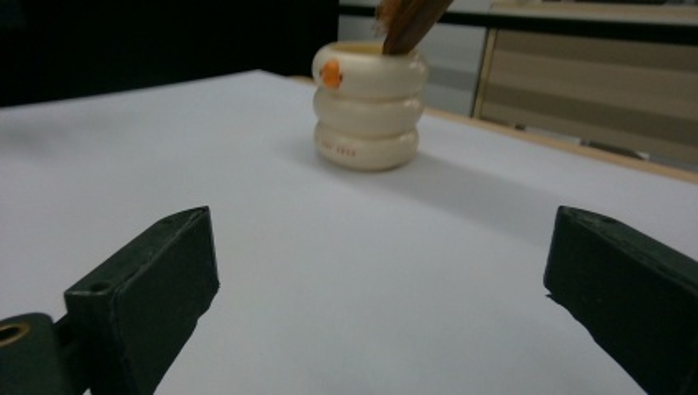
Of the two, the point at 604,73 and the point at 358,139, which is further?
the point at 604,73

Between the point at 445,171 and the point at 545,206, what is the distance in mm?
89

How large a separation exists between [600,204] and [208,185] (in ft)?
1.046

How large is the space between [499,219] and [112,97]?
54.2 centimetres

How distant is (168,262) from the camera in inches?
2.82

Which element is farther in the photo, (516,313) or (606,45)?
(606,45)

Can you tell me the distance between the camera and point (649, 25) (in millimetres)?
826

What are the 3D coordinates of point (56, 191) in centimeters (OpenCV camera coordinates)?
(-23.1, -0.4, 28.1)

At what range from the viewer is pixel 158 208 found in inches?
10.44

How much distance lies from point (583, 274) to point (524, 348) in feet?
0.348

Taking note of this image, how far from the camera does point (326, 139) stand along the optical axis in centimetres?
32.4

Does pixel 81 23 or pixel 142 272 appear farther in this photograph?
pixel 81 23

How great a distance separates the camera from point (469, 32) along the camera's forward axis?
1371 millimetres

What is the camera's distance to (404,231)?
247 millimetres

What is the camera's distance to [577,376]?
15.6 cm

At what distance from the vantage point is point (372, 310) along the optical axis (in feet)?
0.609

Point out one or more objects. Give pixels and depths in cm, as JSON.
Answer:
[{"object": "cream ribbed cup", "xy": [371, 107], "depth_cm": 29.4}]

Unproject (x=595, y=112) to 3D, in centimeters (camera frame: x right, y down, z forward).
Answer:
(85.0, -29.1, 122.2)
